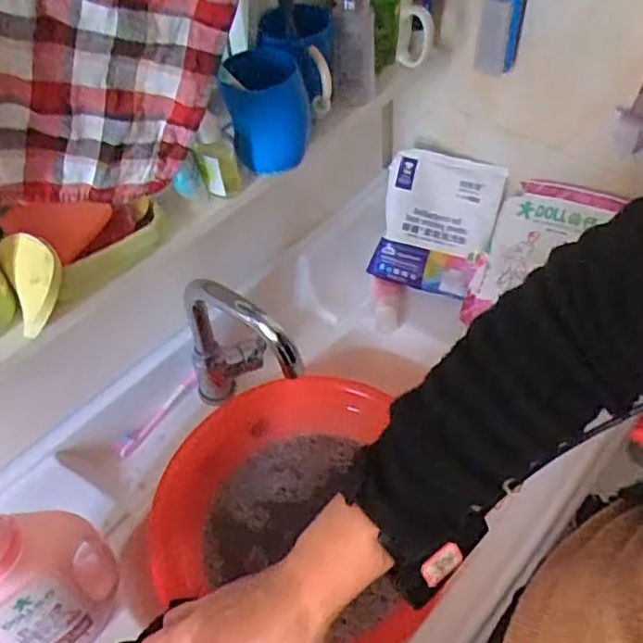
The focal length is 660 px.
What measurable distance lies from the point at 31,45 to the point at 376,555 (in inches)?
14.11

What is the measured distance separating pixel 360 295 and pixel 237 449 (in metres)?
0.28

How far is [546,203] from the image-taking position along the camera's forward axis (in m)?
0.84

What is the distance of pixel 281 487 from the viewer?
0.86 metres

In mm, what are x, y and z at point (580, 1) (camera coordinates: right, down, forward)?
(277, -343, 704)

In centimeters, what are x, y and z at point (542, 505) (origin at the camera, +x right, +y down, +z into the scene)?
(21.6, 18.0, 64.3)

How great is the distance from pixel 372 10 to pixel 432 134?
28.6cm

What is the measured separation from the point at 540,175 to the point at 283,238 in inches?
13.68

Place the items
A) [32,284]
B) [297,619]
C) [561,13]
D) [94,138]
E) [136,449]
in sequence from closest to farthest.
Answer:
[297,619], [94,138], [32,284], [561,13], [136,449]

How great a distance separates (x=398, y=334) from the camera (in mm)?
940

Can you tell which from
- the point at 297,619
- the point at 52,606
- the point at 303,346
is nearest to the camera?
the point at 297,619

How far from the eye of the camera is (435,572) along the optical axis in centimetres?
41.1

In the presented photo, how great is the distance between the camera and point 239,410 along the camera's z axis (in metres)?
0.86

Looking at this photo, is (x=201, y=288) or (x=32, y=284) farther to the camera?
(x=201, y=288)

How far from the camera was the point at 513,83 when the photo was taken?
0.81 metres

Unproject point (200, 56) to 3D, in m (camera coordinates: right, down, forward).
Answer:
(-0.078, -0.170, 0.423)

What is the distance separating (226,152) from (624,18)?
50.3 centimetres

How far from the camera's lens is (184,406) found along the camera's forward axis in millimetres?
846

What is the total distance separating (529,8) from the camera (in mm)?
732

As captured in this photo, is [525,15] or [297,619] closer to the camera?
[297,619]

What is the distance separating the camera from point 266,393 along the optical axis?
2.812 feet

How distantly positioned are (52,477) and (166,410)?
0.16m

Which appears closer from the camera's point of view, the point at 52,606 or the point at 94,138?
the point at 94,138
